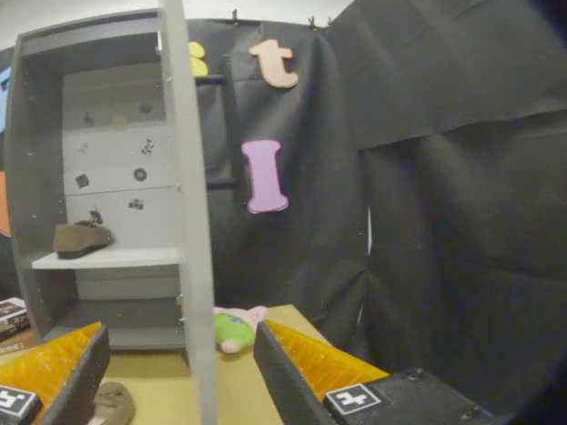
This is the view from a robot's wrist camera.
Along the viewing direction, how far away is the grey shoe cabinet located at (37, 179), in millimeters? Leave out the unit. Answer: 493
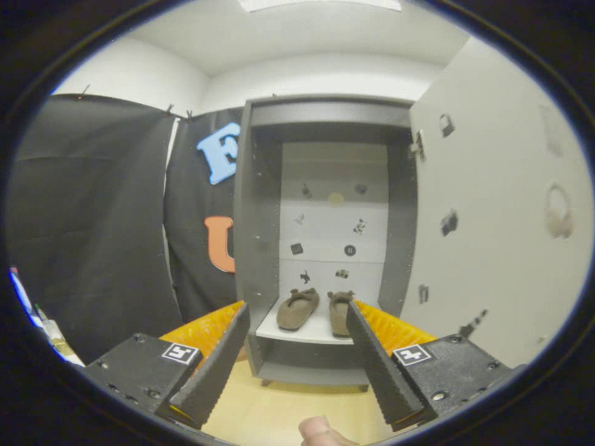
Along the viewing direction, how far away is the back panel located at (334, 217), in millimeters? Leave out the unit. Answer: 608
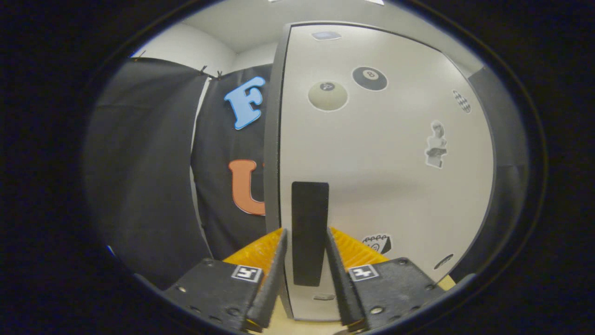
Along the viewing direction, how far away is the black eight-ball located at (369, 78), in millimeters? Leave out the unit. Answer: 150
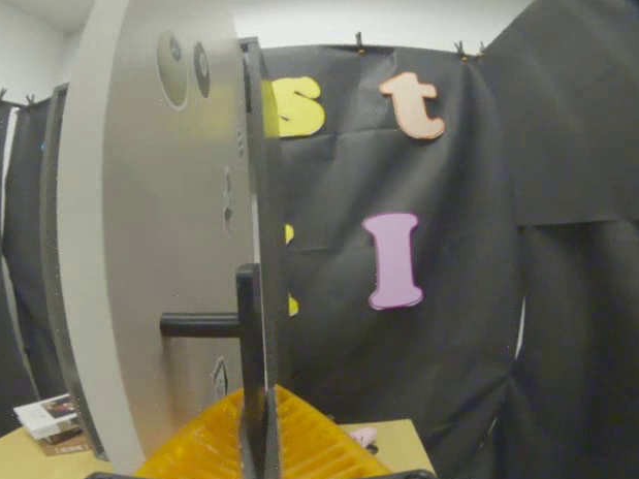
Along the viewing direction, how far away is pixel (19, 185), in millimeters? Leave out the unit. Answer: 835
